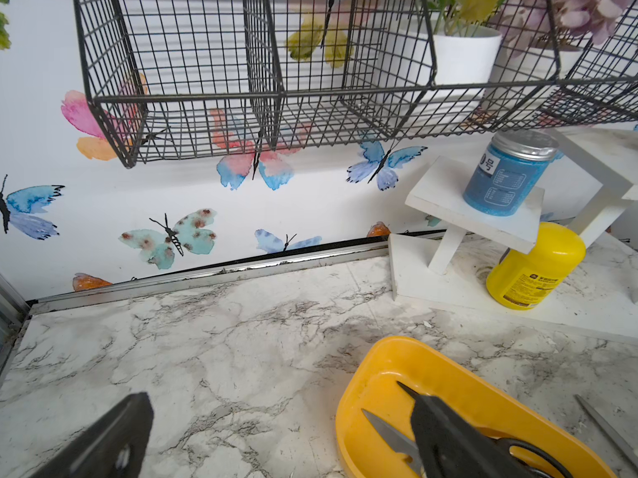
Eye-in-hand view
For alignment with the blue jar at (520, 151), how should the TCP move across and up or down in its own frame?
right 267 millimetres, up 38 millimetres
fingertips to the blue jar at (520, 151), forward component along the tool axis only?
263 millimetres
